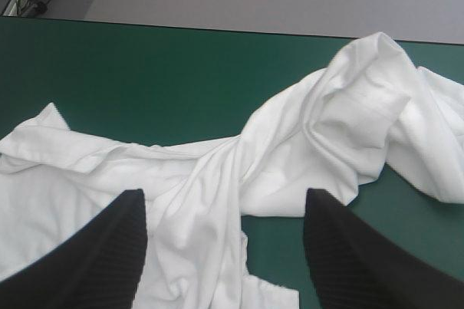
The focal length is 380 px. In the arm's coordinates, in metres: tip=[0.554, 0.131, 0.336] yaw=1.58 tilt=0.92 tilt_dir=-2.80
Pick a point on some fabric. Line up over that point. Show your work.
Fabric: at (369, 110)
Going straight down, the gripper lands at: (332, 283)
Gap right in the image ≈ 0.053 m
Gap up in the image ≈ 0.126 m
Image right, in the arm's axes = (cos(yaw), sin(yaw)) = (cos(1.58), sin(1.58)) = (-0.009, 1.000)
Image up, in the arm's axes = (-sin(yaw), cos(yaw)) = (-1.000, -0.009)
Move = gap right × image right + gap up × image up = 0.053 × (-0.009, 1.000) + 0.126 × (-1.000, -0.009) = (-0.126, 0.052) m
Goal = tip + move = (0.554, 0.131) + (-0.126, 0.052) = (0.428, 0.183) m
Length of the move = √((-0.126)² + 0.052²) = 0.136 m
Already lined up (within 0.02 m)? 0.136 ≥ 0.02, so no
